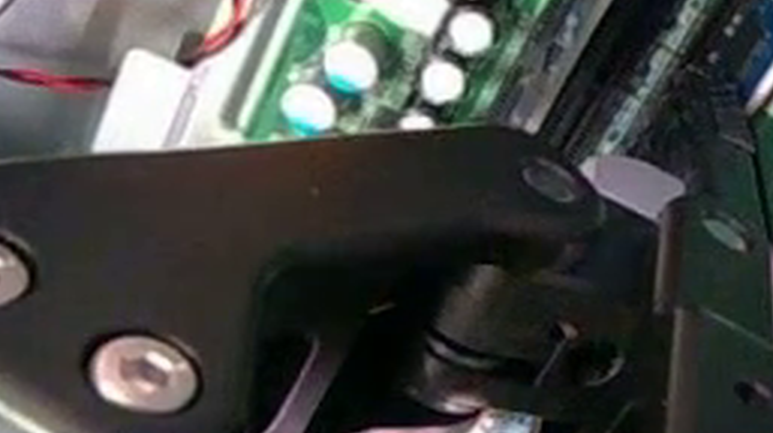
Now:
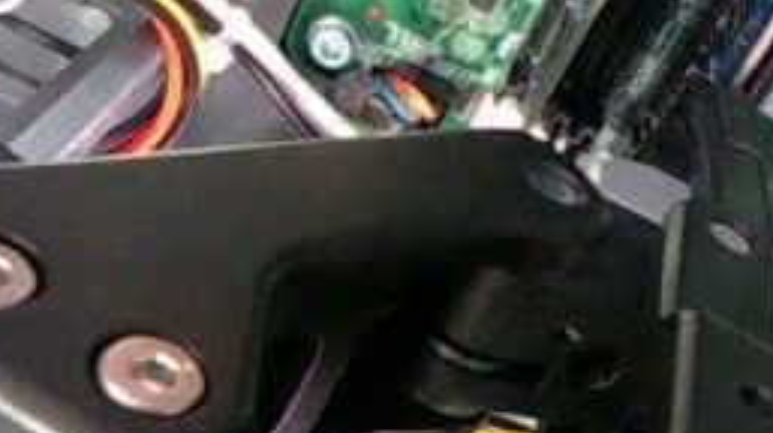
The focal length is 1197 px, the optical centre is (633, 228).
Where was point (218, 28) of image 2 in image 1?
hidden
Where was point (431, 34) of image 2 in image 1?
hidden
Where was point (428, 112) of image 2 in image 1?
hidden
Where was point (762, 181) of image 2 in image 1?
on the gripper
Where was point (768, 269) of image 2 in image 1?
on the gripper
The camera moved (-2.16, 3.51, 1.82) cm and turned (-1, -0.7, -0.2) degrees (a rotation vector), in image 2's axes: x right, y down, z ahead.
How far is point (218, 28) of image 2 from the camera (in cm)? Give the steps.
In image 1: hidden, so can't triangulate
Depth: about 16.9 cm
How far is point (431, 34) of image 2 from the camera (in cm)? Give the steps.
In image 1: hidden, so can't triangulate
Depth: about 18.2 cm
